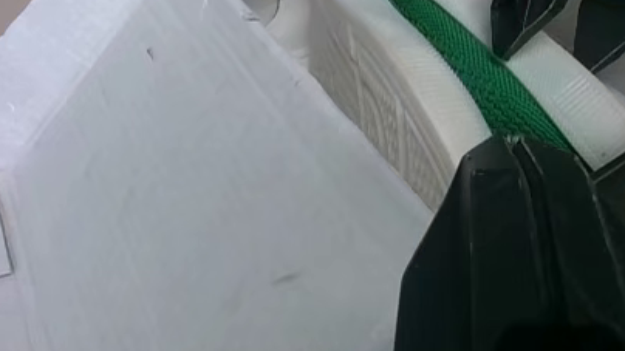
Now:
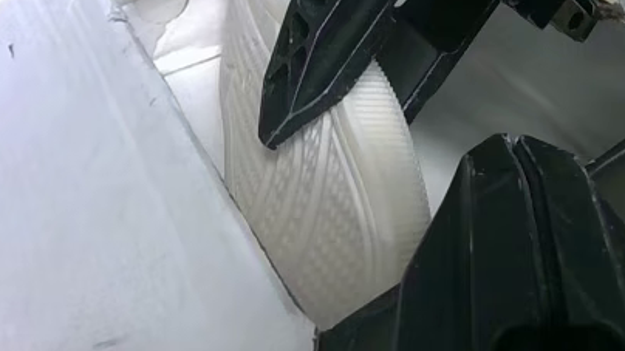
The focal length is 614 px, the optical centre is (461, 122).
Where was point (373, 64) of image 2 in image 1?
moved
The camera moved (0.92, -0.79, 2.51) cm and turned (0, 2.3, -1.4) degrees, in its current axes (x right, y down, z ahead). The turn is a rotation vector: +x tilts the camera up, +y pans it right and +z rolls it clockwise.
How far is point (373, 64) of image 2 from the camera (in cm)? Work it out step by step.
Match in image 1: it moved, so can't triangulate
Depth ≈ 14.7 cm
